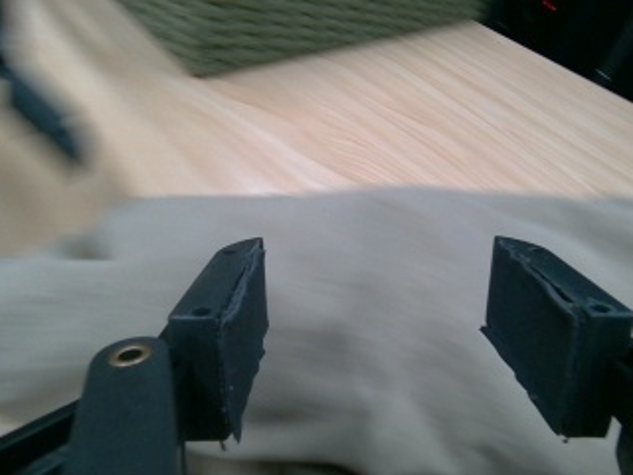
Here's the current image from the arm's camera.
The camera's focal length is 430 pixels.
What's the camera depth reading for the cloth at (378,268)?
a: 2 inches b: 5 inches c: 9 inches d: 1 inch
c
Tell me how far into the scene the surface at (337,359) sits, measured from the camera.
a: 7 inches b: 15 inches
a
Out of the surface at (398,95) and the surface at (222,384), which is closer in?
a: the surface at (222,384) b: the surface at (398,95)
a
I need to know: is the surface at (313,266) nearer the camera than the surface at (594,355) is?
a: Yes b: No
b
